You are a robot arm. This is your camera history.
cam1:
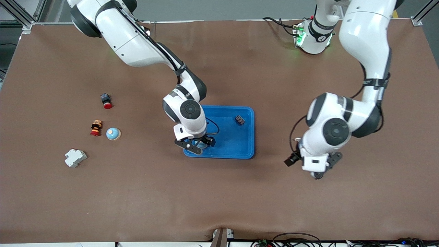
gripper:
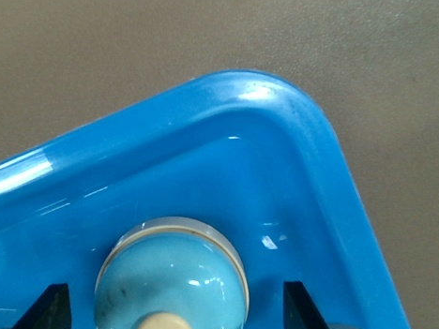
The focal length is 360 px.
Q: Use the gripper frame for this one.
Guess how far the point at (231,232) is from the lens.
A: Its depth is about 0.161 meters.
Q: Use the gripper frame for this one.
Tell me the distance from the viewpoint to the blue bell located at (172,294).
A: 0.126 meters, roughly.
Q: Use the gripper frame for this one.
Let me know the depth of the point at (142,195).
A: About 0.158 meters from the camera.
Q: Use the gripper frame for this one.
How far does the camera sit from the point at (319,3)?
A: Looks like 0.155 meters.
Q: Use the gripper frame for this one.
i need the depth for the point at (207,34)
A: 0.155 meters, roughly.
